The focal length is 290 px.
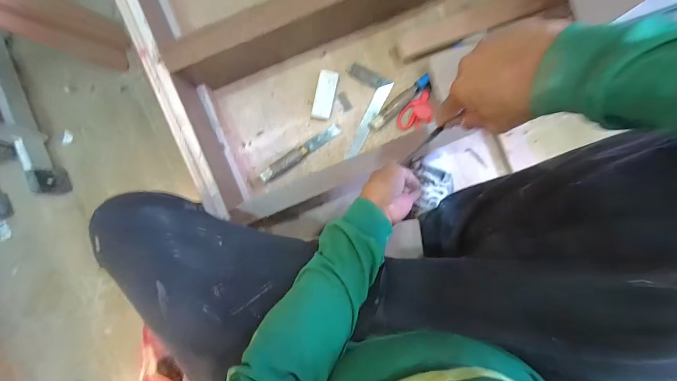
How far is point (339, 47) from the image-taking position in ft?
2.08

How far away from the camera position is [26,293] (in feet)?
2.95

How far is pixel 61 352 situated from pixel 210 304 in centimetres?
98.8

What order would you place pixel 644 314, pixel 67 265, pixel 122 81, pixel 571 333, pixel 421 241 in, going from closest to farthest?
pixel 644 314 < pixel 571 333 < pixel 421 241 < pixel 122 81 < pixel 67 265

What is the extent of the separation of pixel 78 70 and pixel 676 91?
1141 mm

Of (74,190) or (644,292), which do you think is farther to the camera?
(74,190)

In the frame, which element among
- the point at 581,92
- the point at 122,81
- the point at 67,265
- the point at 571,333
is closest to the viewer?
the point at 581,92

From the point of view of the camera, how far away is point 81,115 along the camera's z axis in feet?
2.72

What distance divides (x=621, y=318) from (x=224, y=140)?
0.64 metres

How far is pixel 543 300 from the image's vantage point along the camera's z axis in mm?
284

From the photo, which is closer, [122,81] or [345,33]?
[345,33]

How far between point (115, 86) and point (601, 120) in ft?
3.47

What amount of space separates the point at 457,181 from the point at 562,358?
42.9cm

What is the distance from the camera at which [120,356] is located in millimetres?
873

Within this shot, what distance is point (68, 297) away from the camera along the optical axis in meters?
0.92

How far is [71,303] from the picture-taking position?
913 mm

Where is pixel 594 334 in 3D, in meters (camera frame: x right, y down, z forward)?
(0.231, 0.130, 0.258)

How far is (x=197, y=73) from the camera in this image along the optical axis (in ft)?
1.85

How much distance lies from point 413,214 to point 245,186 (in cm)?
35.2

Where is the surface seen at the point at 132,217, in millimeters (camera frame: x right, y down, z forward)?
(-258, 34, 357)

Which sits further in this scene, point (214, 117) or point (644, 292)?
point (214, 117)

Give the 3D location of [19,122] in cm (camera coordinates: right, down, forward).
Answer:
(-87.8, -18.6, 78.5)

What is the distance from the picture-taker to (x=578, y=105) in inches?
8.76
